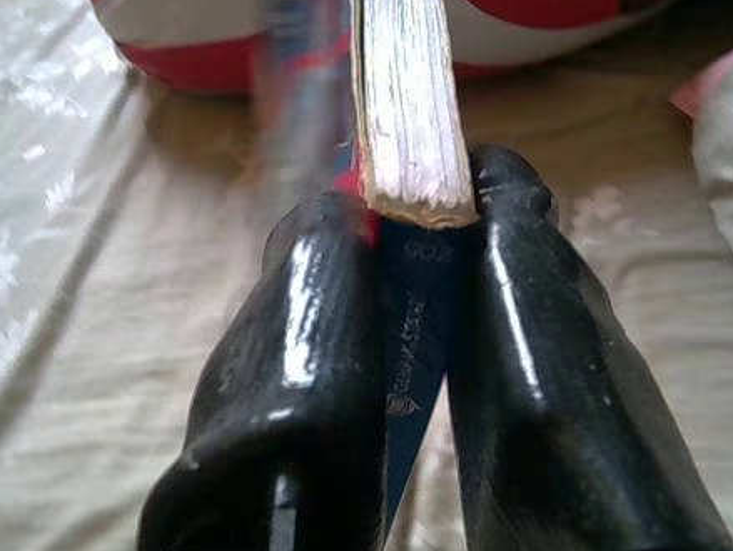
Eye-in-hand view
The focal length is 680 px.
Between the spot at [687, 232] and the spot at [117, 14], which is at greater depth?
spot at [117, 14]
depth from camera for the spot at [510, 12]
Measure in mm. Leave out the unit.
551
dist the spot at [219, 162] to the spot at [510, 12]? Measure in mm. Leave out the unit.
304
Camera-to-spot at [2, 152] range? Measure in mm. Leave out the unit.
718
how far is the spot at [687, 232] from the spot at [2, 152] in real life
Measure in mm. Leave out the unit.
680
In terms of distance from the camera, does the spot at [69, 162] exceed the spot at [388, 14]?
yes
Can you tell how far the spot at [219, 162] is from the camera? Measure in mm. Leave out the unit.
649
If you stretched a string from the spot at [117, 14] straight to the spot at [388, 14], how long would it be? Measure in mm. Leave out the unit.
638
